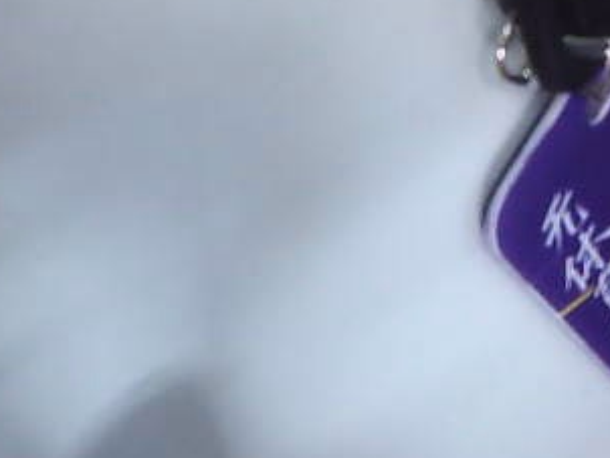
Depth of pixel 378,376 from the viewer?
5.8 inches
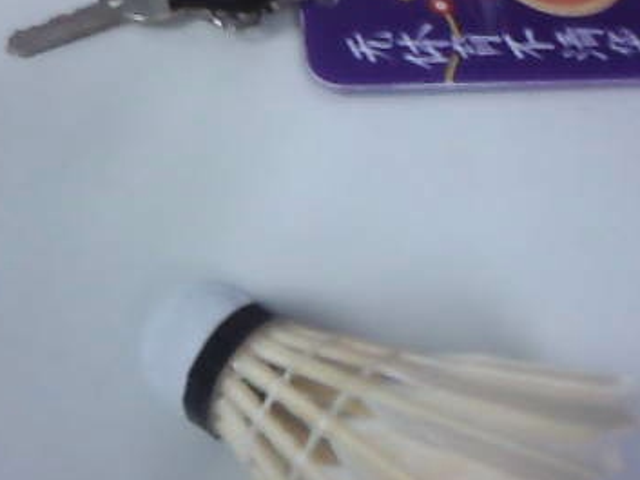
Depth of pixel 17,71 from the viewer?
7.9 inches
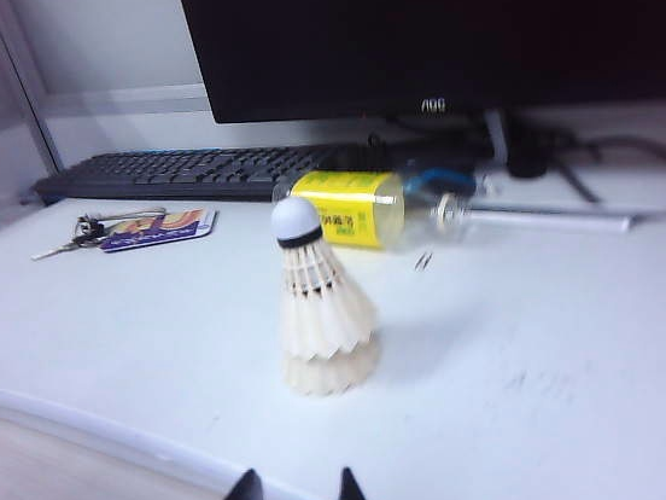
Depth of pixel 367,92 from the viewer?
21.0 inches
